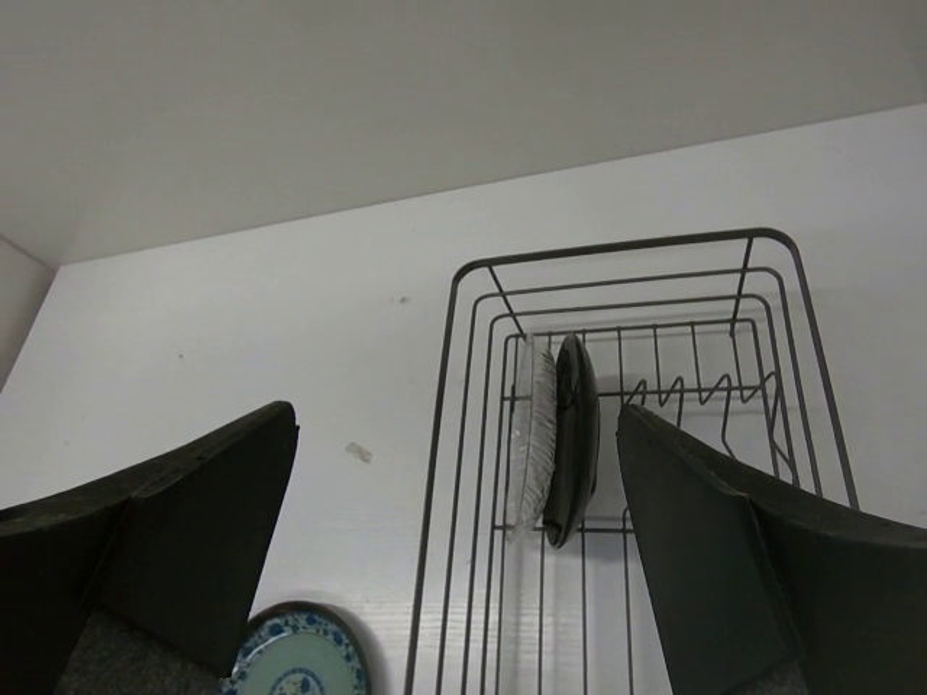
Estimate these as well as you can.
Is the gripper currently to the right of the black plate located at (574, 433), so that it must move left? no
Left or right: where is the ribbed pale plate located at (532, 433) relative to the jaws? right
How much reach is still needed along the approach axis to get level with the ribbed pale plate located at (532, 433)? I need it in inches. 4.0 inches
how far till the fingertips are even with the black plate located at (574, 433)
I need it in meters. 0.104 meters
